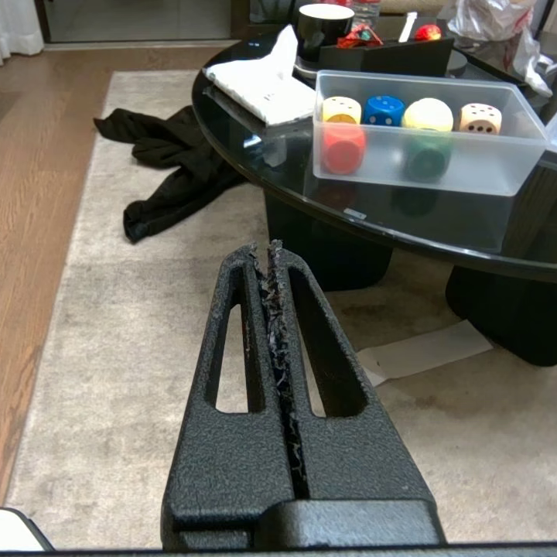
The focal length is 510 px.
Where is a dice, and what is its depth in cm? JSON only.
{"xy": [479, 114], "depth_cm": 64.4}
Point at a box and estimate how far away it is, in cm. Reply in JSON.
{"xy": [489, 161], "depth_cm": 56.5}
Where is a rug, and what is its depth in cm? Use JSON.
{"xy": [544, 466], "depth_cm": 77.8}
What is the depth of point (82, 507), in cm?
73.2
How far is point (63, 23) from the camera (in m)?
2.39
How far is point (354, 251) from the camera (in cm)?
99.9
